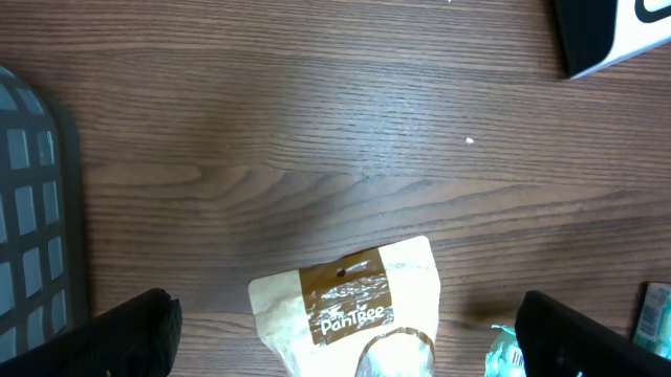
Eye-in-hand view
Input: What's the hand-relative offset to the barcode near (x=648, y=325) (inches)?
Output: right: 11.0 inches, down: 6.7 inches, forward: 5.8 inches
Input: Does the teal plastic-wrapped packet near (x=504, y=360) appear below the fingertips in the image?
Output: yes
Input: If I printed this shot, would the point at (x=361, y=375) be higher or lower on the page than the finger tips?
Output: lower
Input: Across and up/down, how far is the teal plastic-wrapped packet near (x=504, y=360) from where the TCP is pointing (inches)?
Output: right: 5.5 inches, down: 7.1 inches
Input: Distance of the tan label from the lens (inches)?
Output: 10.8 inches
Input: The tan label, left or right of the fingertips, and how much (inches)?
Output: right: 0.3 inches
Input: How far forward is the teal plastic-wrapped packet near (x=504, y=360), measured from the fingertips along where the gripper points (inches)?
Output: 4.7 inches
